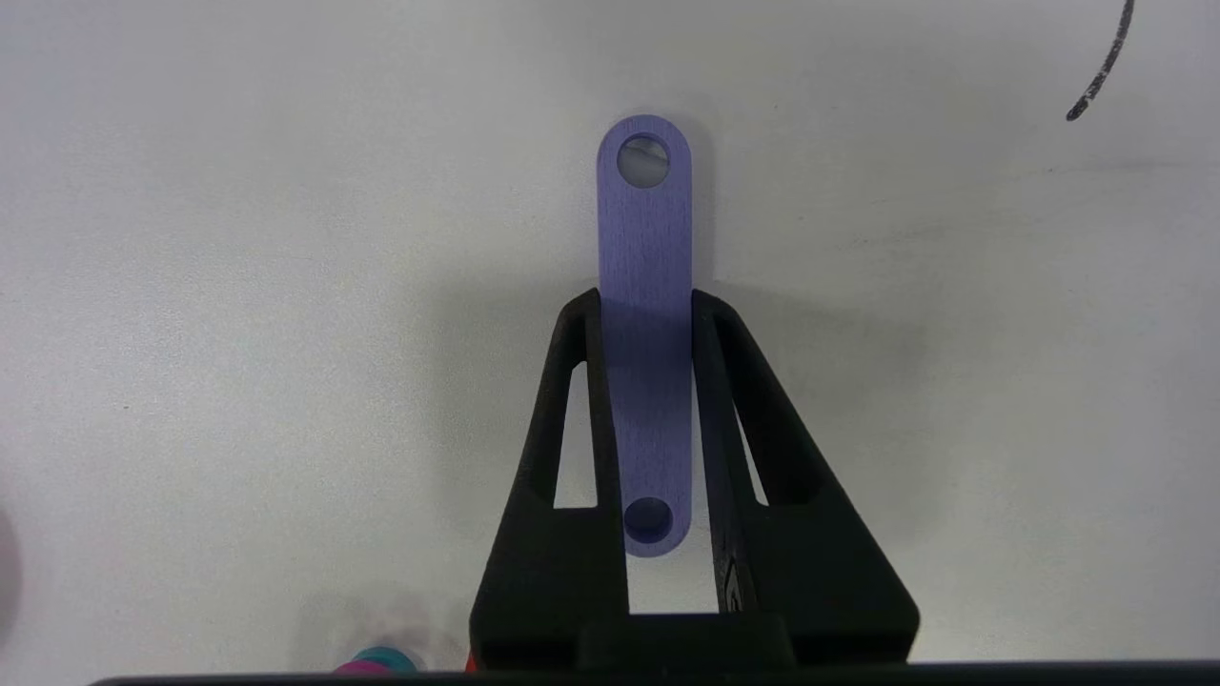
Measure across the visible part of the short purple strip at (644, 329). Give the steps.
True size ≈ 8.4 cm
Edges: (644, 115), (644, 556)
Apparent size = 556 − 115 = 441 px
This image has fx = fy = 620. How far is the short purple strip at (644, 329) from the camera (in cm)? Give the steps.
Distance from the camera = focal length × true size ÷ apparent size = 620 × 8.4 ÷ 441 = 11.8 cm
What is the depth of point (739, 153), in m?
0.121
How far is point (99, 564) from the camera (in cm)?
13.9
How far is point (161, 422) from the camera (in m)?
0.134
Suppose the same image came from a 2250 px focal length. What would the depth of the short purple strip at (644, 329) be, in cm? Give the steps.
Distance from the camera = focal length × true size ÷ apparent size = 2250 × 8.4 ÷ 441 = 42.9 cm
